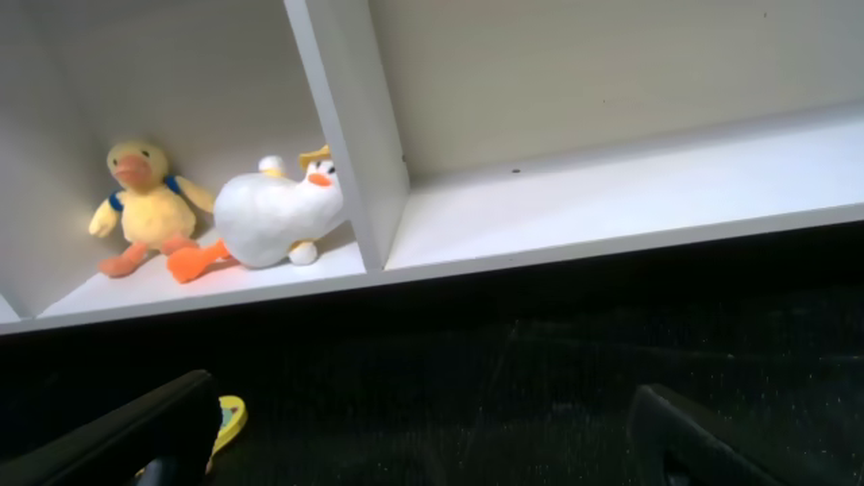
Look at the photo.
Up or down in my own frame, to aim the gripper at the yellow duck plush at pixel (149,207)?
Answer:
down
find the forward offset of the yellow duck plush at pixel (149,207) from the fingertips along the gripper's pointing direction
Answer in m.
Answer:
0.313 m
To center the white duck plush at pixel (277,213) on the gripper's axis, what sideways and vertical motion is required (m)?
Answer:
left 0.120 m, then down 0.062 m
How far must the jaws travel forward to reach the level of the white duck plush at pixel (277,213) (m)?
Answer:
0.231 m
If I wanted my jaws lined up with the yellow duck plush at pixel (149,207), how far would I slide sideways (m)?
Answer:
left 0.276 m
